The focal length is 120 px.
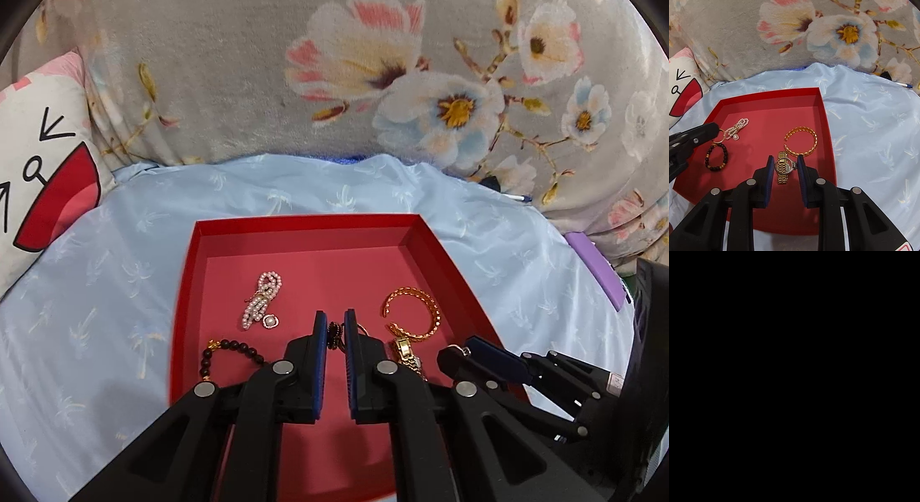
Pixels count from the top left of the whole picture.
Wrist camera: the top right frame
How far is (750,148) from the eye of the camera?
0.674 feet

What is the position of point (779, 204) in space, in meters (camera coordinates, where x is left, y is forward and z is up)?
(0.019, 0.135, -0.107)

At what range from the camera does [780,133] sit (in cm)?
22.2

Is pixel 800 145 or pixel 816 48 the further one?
pixel 816 48

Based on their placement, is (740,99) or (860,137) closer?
(860,137)

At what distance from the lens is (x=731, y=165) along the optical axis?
182mm

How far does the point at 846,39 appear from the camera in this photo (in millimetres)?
251

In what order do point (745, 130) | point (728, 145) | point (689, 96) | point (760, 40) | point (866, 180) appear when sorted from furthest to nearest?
1. point (689, 96)
2. point (760, 40)
3. point (745, 130)
4. point (728, 145)
5. point (866, 180)

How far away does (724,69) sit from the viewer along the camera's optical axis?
0.40m

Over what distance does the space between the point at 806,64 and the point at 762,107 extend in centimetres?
21.6

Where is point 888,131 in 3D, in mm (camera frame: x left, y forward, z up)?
(-187, 184, -10)

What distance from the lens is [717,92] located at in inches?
14.45

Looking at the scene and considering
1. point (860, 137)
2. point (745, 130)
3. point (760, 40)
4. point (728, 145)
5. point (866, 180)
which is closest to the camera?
point (866, 180)

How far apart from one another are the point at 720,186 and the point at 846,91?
1.071ft

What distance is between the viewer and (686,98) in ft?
1.08

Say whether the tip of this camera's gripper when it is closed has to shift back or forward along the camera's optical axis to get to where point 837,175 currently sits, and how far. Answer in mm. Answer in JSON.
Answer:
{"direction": "forward", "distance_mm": 27}

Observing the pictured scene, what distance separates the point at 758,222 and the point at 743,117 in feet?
0.74

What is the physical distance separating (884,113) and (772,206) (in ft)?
0.92

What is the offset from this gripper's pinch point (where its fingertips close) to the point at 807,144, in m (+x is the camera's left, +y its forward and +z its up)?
(-0.030, 0.071, 0.010)

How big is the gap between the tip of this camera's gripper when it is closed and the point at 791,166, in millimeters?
46

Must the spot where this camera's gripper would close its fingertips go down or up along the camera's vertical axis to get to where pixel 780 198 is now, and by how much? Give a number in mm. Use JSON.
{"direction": "down", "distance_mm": 59}

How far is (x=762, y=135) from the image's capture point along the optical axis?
0.22m

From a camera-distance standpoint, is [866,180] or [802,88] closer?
[866,180]

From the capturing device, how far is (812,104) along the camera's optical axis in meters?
0.26

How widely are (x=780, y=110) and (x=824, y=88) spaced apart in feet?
0.40

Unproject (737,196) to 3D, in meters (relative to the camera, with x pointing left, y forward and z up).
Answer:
(0.034, 0.058, -0.044)

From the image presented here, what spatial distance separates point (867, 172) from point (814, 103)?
0.578 ft
